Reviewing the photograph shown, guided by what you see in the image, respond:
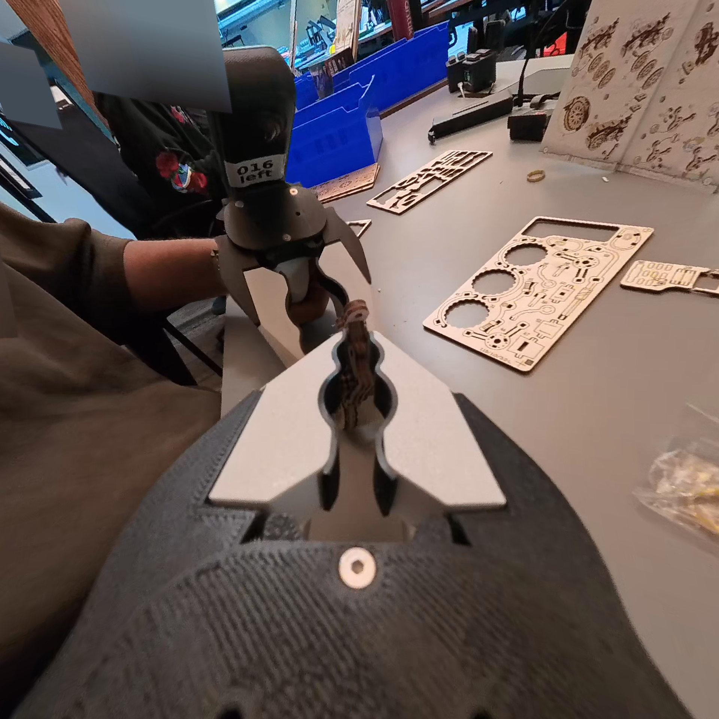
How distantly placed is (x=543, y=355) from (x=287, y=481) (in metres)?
0.187

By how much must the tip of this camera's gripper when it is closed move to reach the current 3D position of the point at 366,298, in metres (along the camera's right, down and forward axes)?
(0.005, -0.028, 0.056)

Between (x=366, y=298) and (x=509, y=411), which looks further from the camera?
(x=366, y=298)

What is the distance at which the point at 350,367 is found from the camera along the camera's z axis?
0.506ft

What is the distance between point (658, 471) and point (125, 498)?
0.973ft

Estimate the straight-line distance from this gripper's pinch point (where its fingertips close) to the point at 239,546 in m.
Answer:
0.111

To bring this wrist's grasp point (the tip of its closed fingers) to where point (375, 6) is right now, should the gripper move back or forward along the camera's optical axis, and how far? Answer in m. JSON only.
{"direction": "forward", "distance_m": 3.561}

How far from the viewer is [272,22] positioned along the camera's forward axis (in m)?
4.209

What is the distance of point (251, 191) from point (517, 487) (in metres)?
0.240

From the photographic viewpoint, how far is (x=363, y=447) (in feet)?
0.654

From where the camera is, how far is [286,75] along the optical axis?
14.6 cm

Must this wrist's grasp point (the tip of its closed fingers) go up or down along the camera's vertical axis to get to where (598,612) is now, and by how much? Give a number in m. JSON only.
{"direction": "down", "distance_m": 0.055}

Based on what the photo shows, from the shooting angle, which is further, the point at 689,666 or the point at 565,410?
the point at 565,410

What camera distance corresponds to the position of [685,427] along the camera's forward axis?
0.145 meters

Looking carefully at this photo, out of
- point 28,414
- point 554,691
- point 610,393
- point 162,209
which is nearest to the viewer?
point 554,691

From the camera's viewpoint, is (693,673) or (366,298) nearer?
(693,673)

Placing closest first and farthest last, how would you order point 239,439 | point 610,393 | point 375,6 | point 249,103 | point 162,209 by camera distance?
point 239,439 → point 249,103 → point 610,393 → point 162,209 → point 375,6

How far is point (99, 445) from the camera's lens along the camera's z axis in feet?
0.721

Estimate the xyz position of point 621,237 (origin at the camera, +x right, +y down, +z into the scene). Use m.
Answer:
(0.205, -0.095, 0.235)

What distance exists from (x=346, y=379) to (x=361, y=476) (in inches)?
2.64

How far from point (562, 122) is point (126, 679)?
0.470 meters

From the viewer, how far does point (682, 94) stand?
0.241m

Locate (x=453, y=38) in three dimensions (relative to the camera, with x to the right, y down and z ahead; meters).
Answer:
(0.999, -3.405, 3.198)

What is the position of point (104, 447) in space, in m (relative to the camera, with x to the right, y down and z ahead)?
(-0.186, 0.064, 0.220)

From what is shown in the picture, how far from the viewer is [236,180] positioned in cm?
20.2

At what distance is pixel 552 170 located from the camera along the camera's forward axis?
34.0 centimetres

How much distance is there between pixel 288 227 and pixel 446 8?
332.1 cm
